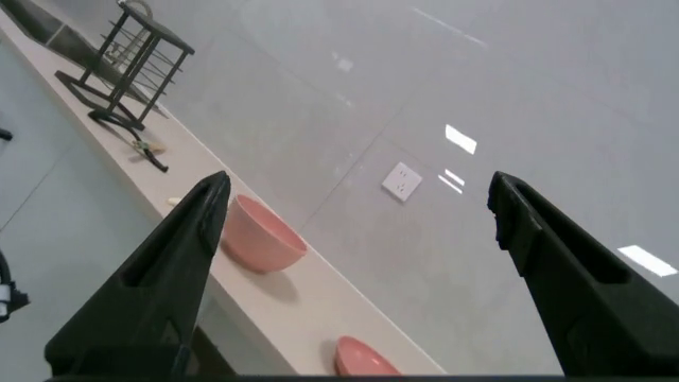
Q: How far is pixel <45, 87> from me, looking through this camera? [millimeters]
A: Somewhere near 660 millimeters.
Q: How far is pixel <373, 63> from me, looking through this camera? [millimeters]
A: Somewhere near 1087 millimeters.
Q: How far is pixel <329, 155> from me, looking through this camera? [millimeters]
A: Somewhere near 1076 millimeters.
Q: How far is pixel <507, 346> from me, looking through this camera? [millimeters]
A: Somewhere near 811 millimeters.
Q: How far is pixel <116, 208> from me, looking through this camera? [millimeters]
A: Somewhere near 528 millimeters.
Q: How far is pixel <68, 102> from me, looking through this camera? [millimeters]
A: Somewhere near 620 millimeters.
